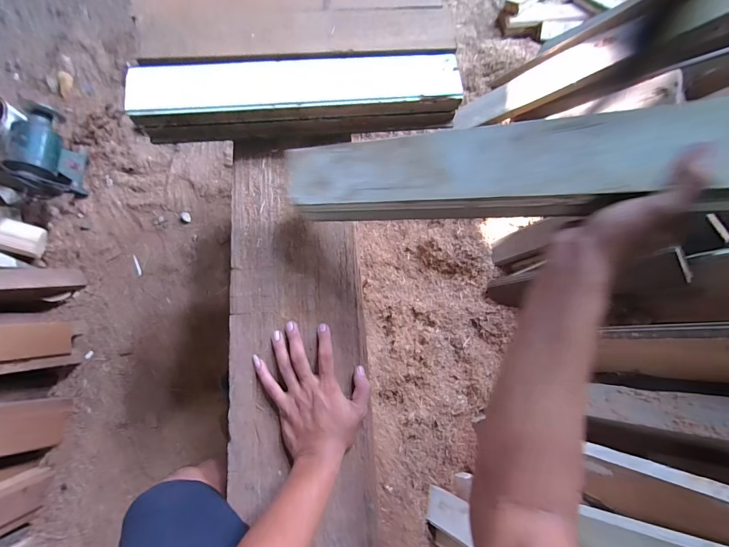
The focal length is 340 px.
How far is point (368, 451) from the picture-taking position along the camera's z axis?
0.491m

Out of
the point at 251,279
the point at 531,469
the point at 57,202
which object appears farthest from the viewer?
the point at 57,202

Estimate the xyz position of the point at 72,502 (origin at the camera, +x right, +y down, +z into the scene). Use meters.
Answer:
(-0.863, 0.675, 1.014)

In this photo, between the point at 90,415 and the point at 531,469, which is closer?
the point at 531,469

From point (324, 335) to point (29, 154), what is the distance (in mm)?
1216

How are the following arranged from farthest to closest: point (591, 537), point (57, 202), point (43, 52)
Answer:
point (43, 52)
point (57, 202)
point (591, 537)

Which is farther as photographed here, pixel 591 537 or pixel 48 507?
pixel 48 507

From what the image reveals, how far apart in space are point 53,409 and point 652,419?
156.5 cm

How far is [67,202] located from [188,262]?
1.498 feet

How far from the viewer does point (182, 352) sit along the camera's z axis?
115.0 centimetres

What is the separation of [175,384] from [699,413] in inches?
51.88

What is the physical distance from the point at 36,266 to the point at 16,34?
993 millimetres

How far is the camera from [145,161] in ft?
4.143

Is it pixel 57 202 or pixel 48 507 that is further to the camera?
pixel 57 202

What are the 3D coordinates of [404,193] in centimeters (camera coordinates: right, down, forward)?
(4.8, -9.7, 41.5)

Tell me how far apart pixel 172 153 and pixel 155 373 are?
0.788 m

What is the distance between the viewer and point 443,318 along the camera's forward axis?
98.8cm

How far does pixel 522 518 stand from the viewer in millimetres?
299

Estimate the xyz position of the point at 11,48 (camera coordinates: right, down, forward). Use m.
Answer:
(-1.379, -0.879, 1.341)

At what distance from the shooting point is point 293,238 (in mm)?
547

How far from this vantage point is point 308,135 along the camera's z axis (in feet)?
1.864

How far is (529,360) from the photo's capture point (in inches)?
13.43

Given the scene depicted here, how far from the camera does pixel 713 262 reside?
2.143ft
